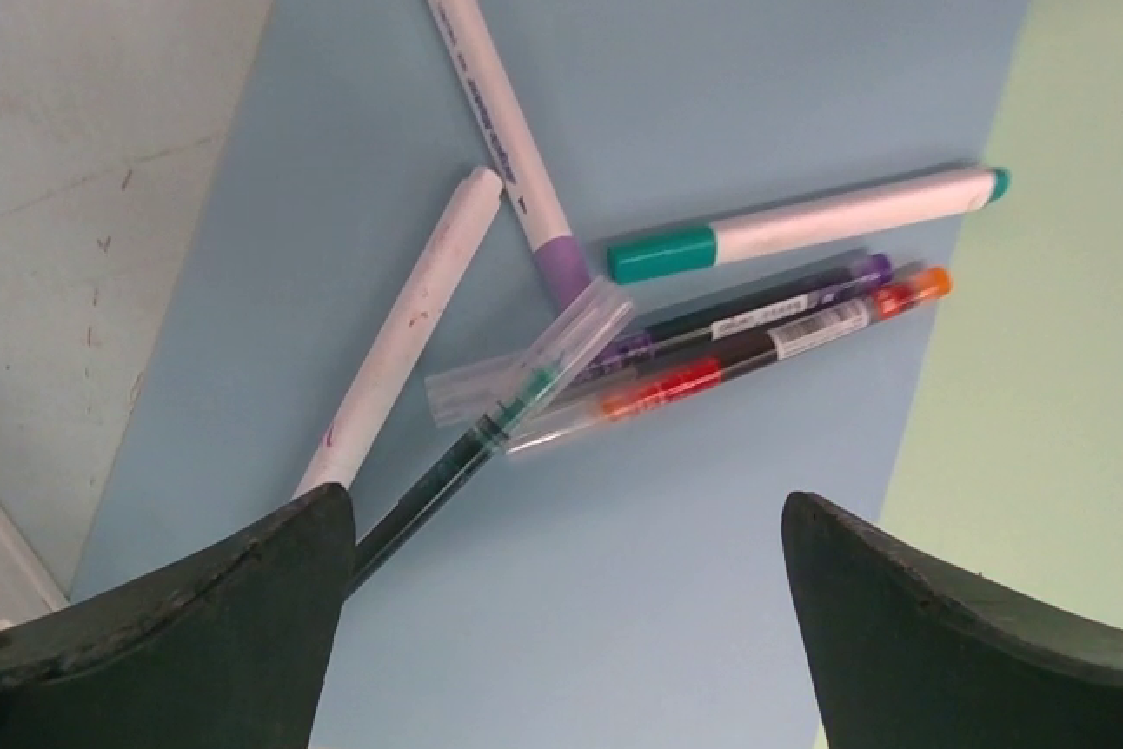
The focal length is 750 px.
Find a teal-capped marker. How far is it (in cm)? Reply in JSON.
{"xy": [955, 192], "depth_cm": 22.0}
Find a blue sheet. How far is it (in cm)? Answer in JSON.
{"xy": [571, 633], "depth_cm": 21.8}
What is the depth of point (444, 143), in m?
0.219
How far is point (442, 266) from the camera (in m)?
0.209
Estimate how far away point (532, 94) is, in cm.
22.0
